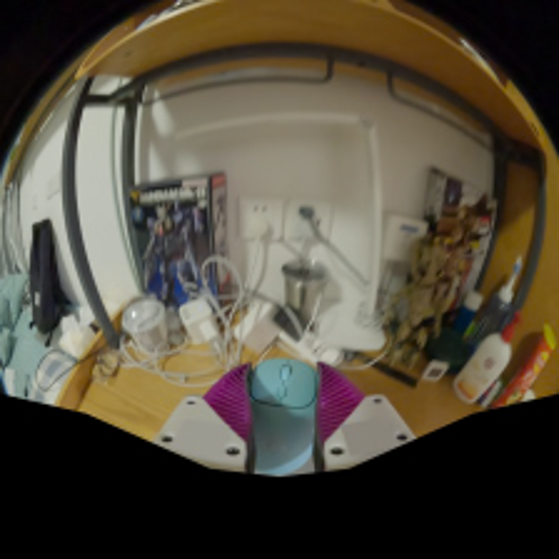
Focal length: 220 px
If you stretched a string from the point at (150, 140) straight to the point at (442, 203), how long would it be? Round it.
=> 55 centimeters
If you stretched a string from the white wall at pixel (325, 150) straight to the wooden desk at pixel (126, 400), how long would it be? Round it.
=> 52 centimeters
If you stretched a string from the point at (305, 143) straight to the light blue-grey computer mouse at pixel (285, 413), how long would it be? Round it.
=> 37 centimeters
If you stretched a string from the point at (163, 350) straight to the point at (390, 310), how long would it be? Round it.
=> 40 centimeters
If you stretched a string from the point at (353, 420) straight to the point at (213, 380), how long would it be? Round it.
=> 28 centimeters
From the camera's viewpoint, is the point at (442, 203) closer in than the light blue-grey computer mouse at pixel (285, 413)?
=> No
